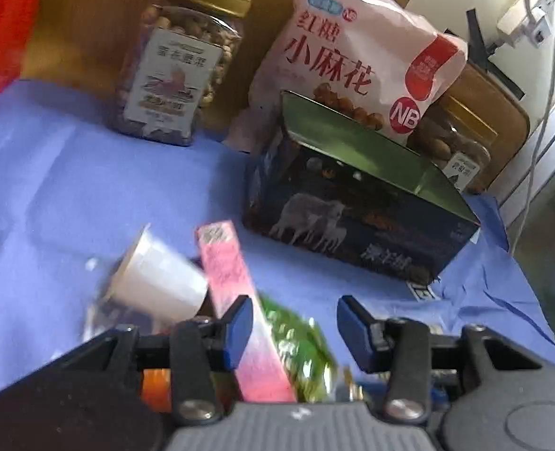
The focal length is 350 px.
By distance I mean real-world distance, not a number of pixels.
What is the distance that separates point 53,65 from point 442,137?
47.4 centimetres

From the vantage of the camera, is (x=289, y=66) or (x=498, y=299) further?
(x=498, y=299)

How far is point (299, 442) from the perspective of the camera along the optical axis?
51 mm

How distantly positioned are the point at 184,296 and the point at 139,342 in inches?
2.85

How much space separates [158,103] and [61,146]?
0.10 metres

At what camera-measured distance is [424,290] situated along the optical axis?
32.9cm

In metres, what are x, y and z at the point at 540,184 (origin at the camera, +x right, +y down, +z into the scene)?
(0.504, -0.079, 0.539)

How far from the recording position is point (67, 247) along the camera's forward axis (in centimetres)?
17.4

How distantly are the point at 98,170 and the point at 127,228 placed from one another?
2.52 inches

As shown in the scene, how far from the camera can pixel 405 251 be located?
0.980 feet

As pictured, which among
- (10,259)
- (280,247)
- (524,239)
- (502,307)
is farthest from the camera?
(524,239)

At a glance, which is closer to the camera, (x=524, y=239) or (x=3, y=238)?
(x=3, y=238)

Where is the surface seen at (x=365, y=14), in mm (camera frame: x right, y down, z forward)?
(86, -213, 303)

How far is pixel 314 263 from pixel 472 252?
282 mm

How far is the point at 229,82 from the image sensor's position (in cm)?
38.0

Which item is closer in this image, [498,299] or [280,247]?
[280,247]

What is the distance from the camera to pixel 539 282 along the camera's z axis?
521mm

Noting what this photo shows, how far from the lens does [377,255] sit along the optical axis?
0.983ft

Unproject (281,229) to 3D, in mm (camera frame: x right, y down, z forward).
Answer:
(3, 4, 275)

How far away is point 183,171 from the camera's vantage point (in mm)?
296

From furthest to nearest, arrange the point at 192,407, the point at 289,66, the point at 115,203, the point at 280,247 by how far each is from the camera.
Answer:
the point at 289,66 → the point at 280,247 → the point at 115,203 → the point at 192,407

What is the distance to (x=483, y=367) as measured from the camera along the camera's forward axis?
0.220 feet

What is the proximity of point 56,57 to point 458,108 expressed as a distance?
1.582 ft
